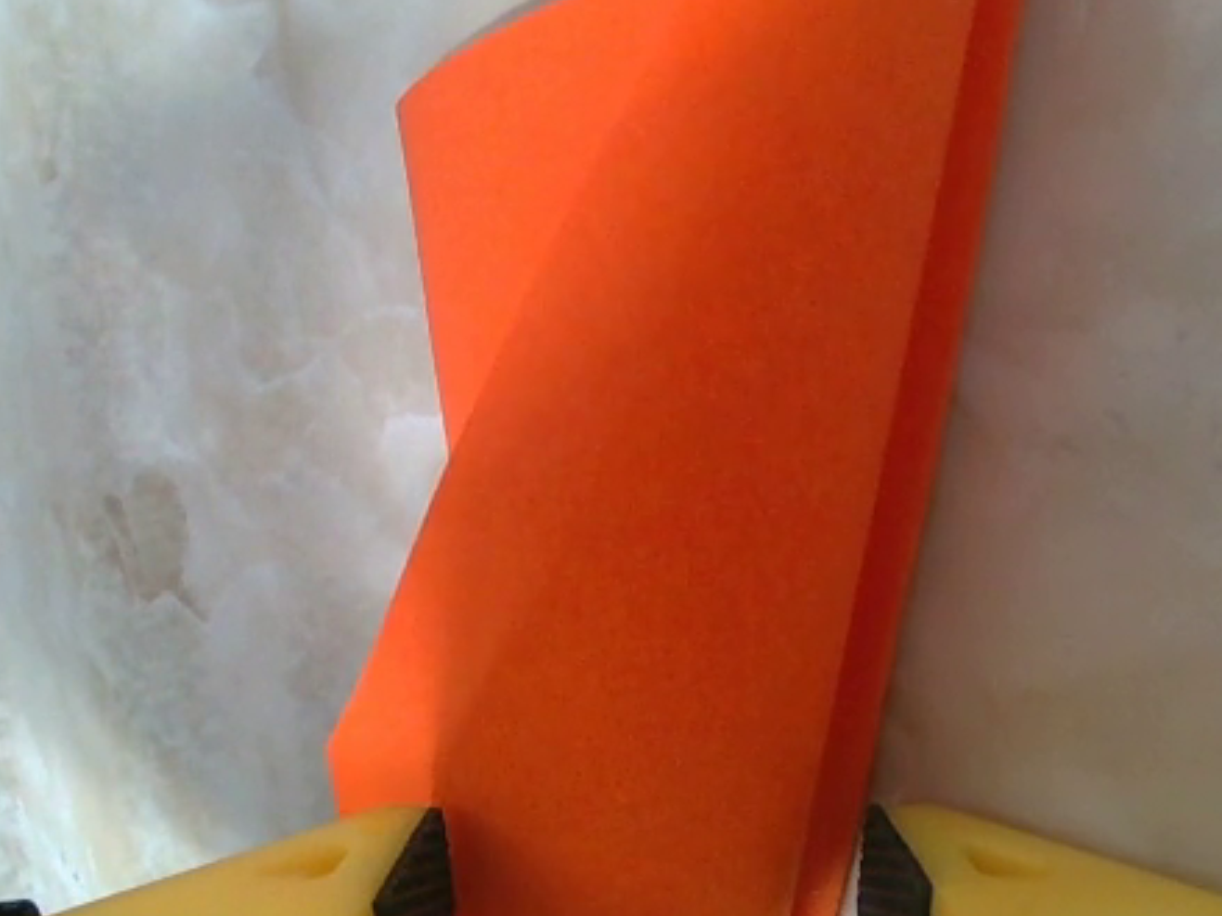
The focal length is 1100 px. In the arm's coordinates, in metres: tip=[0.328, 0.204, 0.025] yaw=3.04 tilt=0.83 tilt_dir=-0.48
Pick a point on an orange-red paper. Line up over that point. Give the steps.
Orange-red paper: at (702, 182)
Spot straight below the gripper: (690, 843)
Error right in the picture ≈ 0.000 m
Error up in the picture ≈ 0.056 m
Picture right, in the arm's axes = (cos(yaw), sin(yaw)) = (cos(3.04), sin(3.04)) = (-0.995, 0.101)
Picture up, in the arm's axes = (-sin(yaw), cos(yaw)) = (-0.101, -0.995)
Move = error right × picture right + error up × picture up = 0.000 × (-0.995, 0.101) + 0.056 × (-0.101, -0.995) = (-0.006, -0.056) m
Goal = tip + move = (0.328, 0.204) + (-0.006, -0.056) = (0.322, 0.148) m
Length of the move = √((-0.006)² + (-0.056)²) = 0.056 m
Lined up to begin with (within 0.02 m)? 0.056 ≥ 0.02, so no
